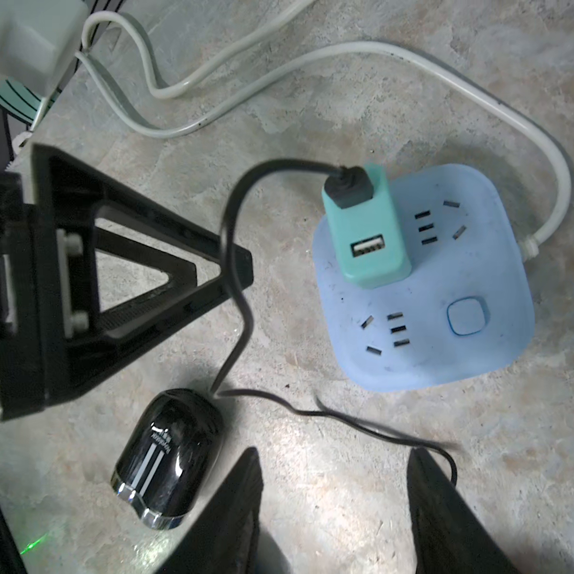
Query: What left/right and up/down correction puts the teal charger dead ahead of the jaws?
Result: right by 1 in / up by 2 in
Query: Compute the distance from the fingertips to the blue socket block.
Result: approx. 3 in
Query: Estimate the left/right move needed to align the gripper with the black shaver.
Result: left by 4 in
